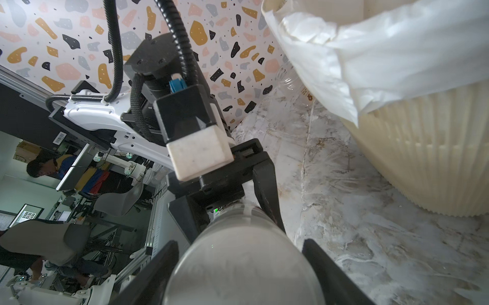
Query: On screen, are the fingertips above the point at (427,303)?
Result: Yes.
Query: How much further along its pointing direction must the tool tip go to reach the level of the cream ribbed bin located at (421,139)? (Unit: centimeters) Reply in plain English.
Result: Projected onto the approach axis, the distance from the fingertips to the cream ribbed bin located at (421,139) comes to 5 cm.
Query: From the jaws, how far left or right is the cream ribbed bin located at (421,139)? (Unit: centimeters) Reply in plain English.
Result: The off-center distance of the cream ribbed bin located at (421,139) from the gripper centerline is 12 cm to the right.
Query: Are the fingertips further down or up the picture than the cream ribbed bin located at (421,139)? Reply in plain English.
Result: The fingertips are further down in the picture.
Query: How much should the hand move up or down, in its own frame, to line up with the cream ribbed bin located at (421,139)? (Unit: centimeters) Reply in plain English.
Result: The up/down offset of the cream ribbed bin located at (421,139) from the tool axis, in gripper coordinates, is 4 cm up.
